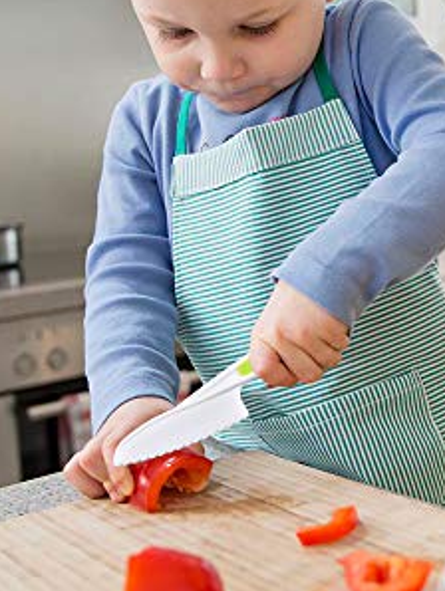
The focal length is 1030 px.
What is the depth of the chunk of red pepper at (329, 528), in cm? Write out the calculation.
Edges: (299, 543), (358, 513)
Real size ≈ 4.3 cm
Apparent size = √((358 − 299)² + (543 − 513)²) = 66 px
Depth = focal length × real size ÷ apparent size = 1030 × 4.3 ÷ 66 = 67.1 cm
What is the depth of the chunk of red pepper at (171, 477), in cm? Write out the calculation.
Edges: (131, 495), (212, 462)
Real size ≈ 6.4 cm
Apparent size = √((212 − 131)² + (495 − 462)²) = 87 px
Depth = focal length × real size ÷ apparent size = 1030 × 6.4 ÷ 87 = 75.8 cm
